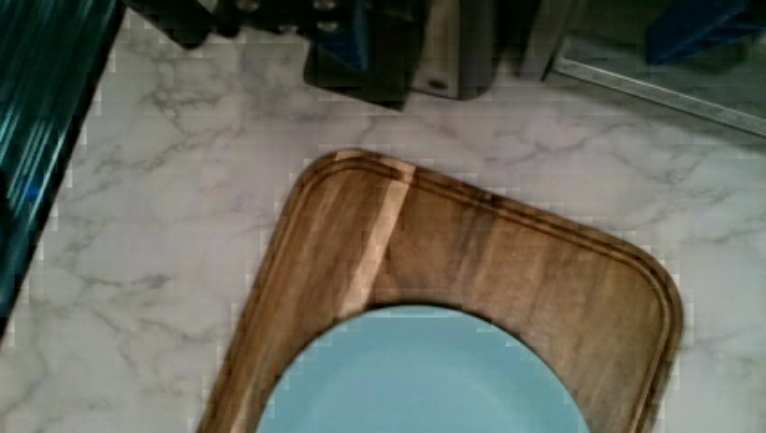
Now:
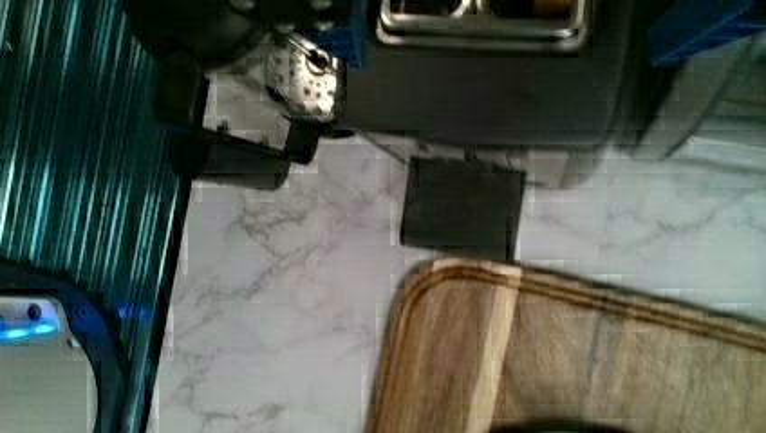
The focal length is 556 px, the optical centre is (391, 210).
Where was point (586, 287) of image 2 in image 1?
[467, 189]
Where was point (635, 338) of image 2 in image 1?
[502, 236]
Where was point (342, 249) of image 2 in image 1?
[252, 135]
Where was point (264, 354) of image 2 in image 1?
[157, 226]
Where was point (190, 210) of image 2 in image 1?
[103, 80]
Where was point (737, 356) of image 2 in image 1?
[586, 258]
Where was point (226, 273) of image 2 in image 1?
[131, 144]
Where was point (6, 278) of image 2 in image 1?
out of view
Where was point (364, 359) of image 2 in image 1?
[256, 240]
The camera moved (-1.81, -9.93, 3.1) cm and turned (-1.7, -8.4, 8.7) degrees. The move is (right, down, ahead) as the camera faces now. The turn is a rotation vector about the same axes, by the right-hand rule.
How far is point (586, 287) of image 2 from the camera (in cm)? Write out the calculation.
Match in image 1: (467, 189)
Lens distortion: small
Without the rotation = (467, 189) rotated by (1.7, 8.4, -8.7) degrees = (547, 154)
Disparity in y = 154 - 287 = -133 px
Pixels from centre = 154 - 210 = -56 px
Depth = (focal length * move down - pixels from centre * move ahead) / disparity = (556 * (-9.93) - (-56) * 3.1) / (-133) = (-5521.08 - (-173.6)) / (-133) = -5347.48 / (-133) = 40.2 cm
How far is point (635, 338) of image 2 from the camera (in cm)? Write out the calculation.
Match in image 1: (502, 236)
Lens distortion: small
Without the rotation = (502, 236) rotated by (1.7, 8.4, -8.7) degrees = (591, 196)
Disparity in y = 196 - 338 = -142 px
Pixels from centre = 196 - 210 = -14 px
Depth = (focal length * move down - pixels from centre * move ahead) / disparity = (556 * (-9.93) - (-14) * 3.1) / (-142) = (-5521.08 - (-43.4)) / (-142) = -5477.68 / (-142) = 38.6 cm
